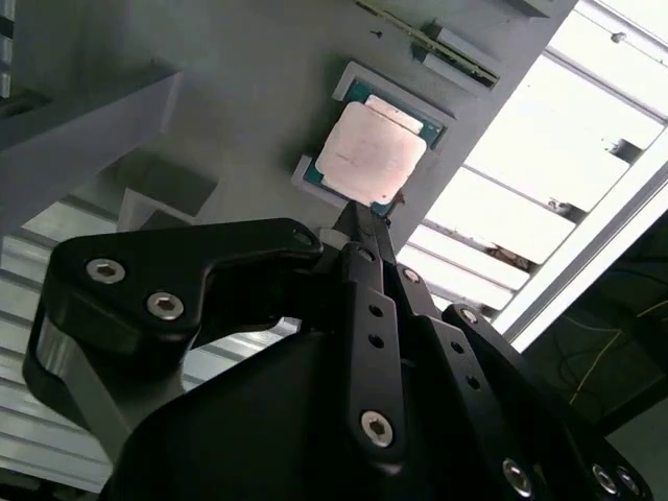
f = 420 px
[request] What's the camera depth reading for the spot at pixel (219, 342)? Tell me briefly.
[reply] About 298 mm from the camera.
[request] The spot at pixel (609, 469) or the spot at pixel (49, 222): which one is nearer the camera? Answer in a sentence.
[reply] The spot at pixel (609, 469) is the nearer one.
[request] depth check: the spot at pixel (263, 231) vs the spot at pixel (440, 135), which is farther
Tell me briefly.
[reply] The spot at pixel (440, 135), by depth.
